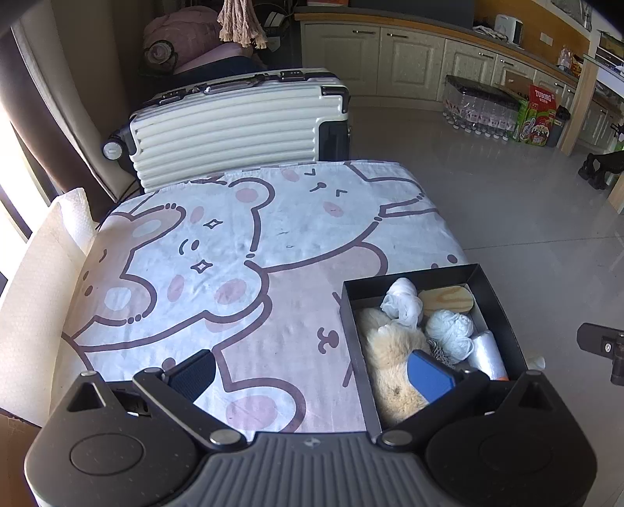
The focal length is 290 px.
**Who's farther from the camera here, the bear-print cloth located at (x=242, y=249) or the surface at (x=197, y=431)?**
The bear-print cloth located at (x=242, y=249)

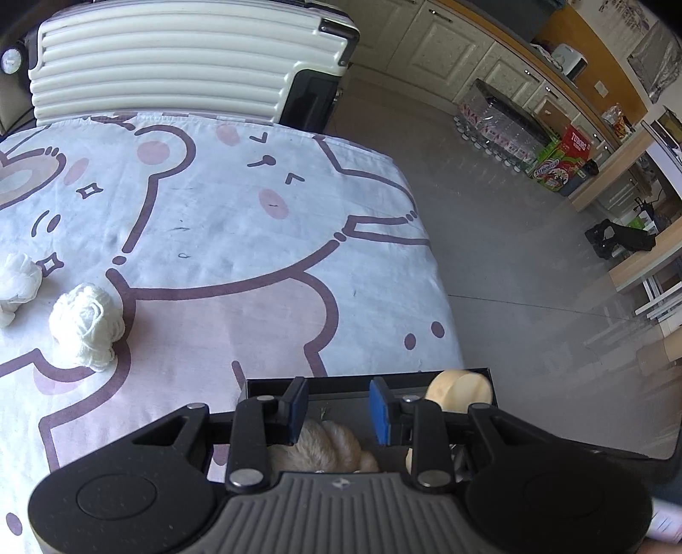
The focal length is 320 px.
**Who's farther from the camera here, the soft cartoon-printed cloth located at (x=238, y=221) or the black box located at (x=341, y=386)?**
The soft cartoon-printed cloth

